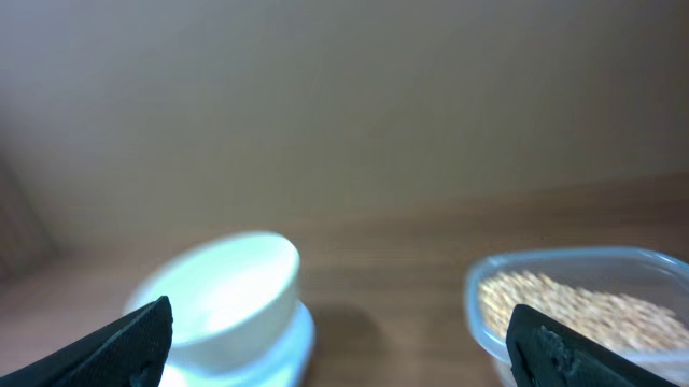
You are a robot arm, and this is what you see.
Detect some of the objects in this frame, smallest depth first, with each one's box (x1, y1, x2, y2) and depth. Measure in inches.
- clear plastic container: [464, 246, 689, 387], 10.6 in
- white bowl: [124, 232, 299, 375], 16.2 in

